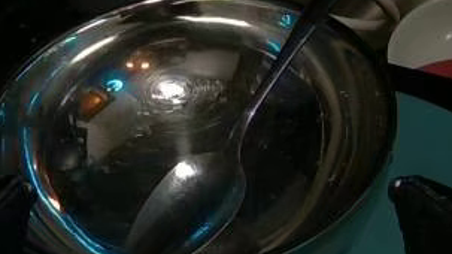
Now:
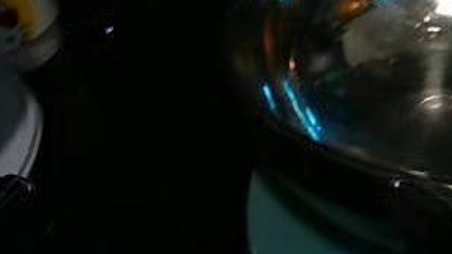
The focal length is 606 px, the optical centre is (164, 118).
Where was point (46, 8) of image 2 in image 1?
out of view
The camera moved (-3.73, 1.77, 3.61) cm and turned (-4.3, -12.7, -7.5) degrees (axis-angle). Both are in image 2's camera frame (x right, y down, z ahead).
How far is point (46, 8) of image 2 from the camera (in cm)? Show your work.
Same point in image 1: out of view, so can't triangulate
Depth by eye ~ 44.1 cm
